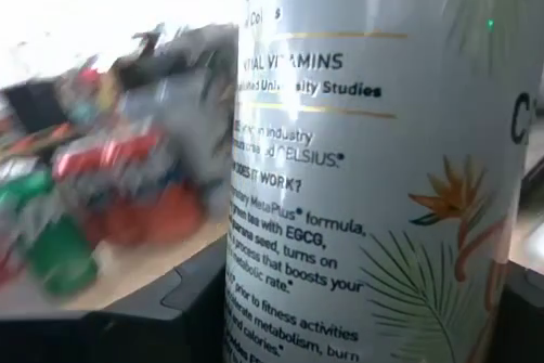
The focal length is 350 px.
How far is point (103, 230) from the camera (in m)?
0.380
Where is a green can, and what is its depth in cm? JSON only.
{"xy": [25, 198], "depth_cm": 29.4}
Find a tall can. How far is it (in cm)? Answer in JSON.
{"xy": [391, 66], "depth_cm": 5.1}
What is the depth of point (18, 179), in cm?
29.7
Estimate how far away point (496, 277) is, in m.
0.061
